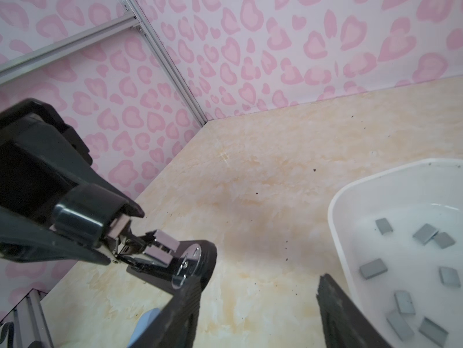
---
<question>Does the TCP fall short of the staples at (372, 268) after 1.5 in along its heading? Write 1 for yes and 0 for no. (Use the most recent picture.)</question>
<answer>1</answer>
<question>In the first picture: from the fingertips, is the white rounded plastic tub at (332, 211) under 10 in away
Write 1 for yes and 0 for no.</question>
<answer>1</answer>
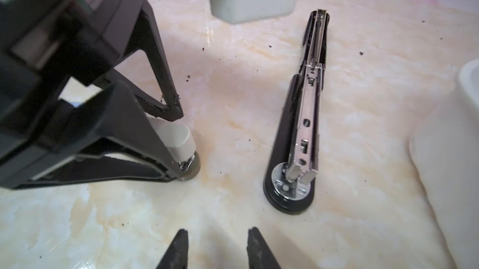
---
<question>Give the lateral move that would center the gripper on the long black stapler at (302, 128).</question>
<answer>right 2.7 in</answer>
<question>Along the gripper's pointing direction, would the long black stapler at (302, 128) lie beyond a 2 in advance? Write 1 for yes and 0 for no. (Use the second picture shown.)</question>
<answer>1</answer>
